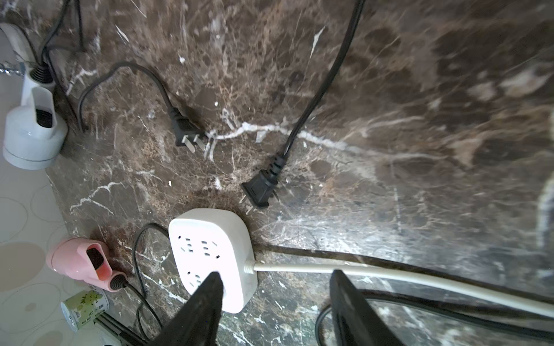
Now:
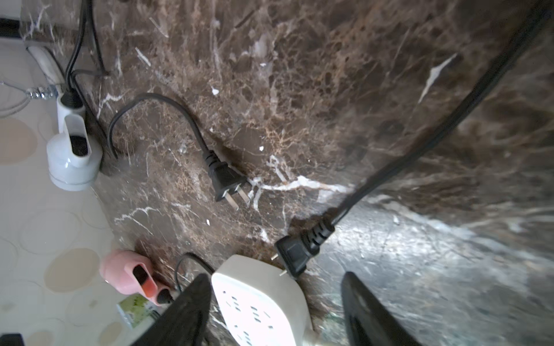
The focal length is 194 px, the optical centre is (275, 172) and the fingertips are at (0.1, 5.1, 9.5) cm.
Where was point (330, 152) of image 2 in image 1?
[263, 99]
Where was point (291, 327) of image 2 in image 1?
[234, 251]
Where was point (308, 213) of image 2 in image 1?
[250, 153]
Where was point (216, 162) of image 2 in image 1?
[179, 116]
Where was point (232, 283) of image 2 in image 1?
[187, 223]
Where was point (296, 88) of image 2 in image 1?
[240, 53]
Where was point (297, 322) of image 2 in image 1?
[239, 248]
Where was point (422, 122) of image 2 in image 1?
[313, 71]
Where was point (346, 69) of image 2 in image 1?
[270, 38]
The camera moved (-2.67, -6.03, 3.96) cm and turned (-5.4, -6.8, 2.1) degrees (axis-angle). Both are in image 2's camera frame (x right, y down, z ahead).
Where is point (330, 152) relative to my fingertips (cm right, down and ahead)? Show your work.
Same point in image 1: (263, 99)
Lens distortion: small, but non-square pixels can throw off triangulation
Depth by eye ≈ 11.6 cm
Right of the camera = (x - centre x) * depth / focal length = (330 - 275) * 11.6 / 194 = 3.3 cm
Down from the camera = (y - centre y) * depth / focal length = (152 - 172) * 11.6 / 194 = -1.2 cm
Offset = (right, down, depth) - fingertips = (3.3, -1.2, 11.6) - (0.1, 5.1, 9.5) = (3.2, -6.3, 2.1) cm
Between the fingers? no
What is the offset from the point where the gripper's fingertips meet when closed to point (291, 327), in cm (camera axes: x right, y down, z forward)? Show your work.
Same point in image 1: (234, 251)
Lens distortion: small
With the camera's turn undone = (234, 251) rotated by (5.4, 6.8, -2.1) degrees = (261, 230)
Shift in y = 230 - 327 = -97 px
Pixels from centre = 230 - 172 = 58 px
Depth = (focal length * move down - pixels from centre * move ahead) / shift = (194 * (-6.03) - 58 * 3.96) / (-97) = (-1169.82 - 229.68) / (-97) = -1399.5 / (-97) = 14.4 cm
Right of the camera ≈ 1.2 cm
Down from the camera ≈ 10.8 cm
Offset = (right, down, depth) - fingertips = (1.2, 10.8, 14.4) - (0.1, 5.1, 9.5) = (1.1, 5.7, 4.9) cm
Between the fingers? no
